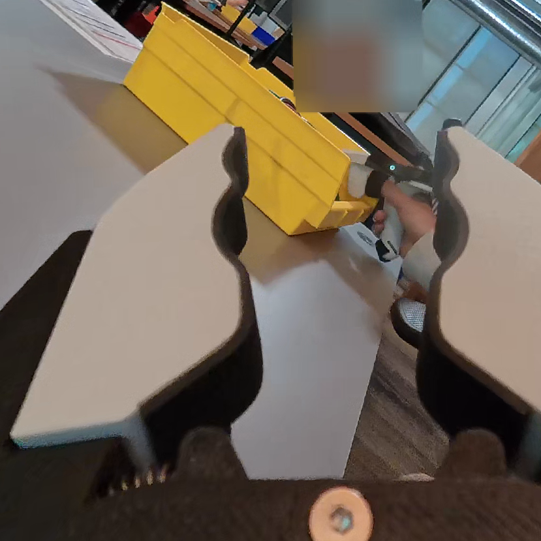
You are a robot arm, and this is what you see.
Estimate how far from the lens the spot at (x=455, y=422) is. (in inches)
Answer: About 3.0 in
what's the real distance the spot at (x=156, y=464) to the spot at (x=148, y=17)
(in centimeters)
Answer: About 418.5 cm
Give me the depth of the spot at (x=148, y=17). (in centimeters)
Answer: About 370.2 cm
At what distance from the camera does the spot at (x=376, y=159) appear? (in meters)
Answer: About 0.649 m
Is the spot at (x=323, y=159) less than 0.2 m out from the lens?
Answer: No
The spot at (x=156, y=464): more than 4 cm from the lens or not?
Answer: Yes
